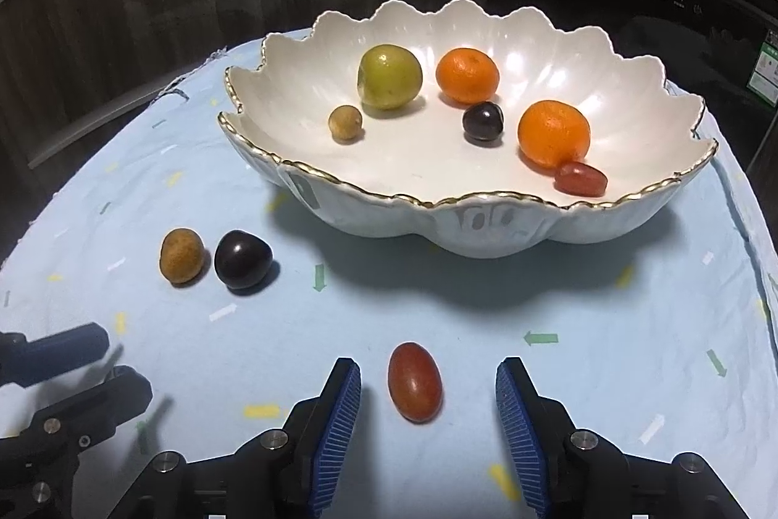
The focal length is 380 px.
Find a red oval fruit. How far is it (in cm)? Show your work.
Pixel: (414, 380)
Opposite edges: (408, 342), (421, 422)
Size in pixels = √((421 − 408)² + (422 − 342)²) = 81 px
Real size ≈ 2.9 cm
Distance from the camera = focal length × real size / size in pixels = 380 × 2.9 / 81 = 13.6 cm
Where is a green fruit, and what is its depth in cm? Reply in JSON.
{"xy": [389, 74], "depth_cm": 22.8}
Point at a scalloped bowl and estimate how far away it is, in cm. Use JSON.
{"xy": [414, 174], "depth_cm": 21.1}
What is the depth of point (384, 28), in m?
0.28
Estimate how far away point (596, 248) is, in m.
0.18
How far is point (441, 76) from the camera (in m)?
0.25
